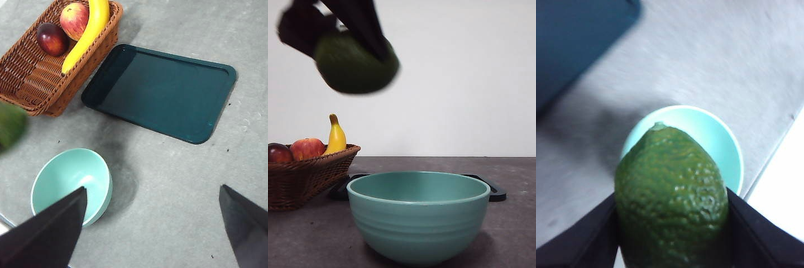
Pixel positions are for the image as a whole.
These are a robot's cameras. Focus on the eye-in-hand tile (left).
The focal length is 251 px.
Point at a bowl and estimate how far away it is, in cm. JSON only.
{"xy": [71, 179], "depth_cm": 42.0}
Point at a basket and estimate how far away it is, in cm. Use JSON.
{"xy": [32, 78], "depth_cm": 56.2}
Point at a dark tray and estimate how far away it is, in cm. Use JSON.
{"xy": [160, 92], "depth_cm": 46.4}
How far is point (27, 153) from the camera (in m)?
0.475
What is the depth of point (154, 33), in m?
0.543
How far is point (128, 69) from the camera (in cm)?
51.0
